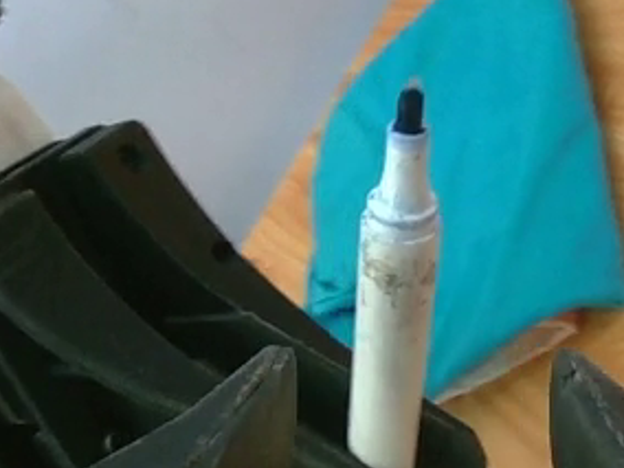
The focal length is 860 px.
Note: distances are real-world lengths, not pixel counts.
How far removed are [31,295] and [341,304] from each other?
0.345 meters

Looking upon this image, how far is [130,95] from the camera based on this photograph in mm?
754

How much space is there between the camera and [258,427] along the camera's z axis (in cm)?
12.1

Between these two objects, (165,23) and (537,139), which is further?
(165,23)

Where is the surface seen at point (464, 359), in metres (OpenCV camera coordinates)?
(0.075, 0.061, 0.412)

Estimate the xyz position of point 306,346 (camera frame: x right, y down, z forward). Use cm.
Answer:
(-0.1, 2.6, 20.4)

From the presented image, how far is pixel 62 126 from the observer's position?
0.741 meters

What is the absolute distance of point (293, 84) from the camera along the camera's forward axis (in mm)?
799

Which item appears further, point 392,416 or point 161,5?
point 161,5

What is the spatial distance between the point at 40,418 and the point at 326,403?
2.45 inches

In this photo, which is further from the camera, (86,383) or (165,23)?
(165,23)

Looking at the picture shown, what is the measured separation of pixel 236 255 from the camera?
21.7cm

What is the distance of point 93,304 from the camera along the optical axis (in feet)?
0.623

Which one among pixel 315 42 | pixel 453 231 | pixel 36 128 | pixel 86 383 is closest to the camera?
pixel 86 383

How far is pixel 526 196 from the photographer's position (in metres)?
0.427

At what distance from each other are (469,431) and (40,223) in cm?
10.6

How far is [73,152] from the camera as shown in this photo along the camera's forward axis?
0.206m

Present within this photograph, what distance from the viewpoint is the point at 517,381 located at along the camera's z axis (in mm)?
418

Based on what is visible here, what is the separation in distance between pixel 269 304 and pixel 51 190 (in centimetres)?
5.7

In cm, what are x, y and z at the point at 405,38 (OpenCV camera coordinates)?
(6.6, -13.7, 59.7)

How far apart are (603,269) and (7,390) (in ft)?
0.896

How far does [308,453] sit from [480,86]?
369 millimetres

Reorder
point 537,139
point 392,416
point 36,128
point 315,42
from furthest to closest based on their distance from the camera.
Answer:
point 315,42, point 537,139, point 36,128, point 392,416
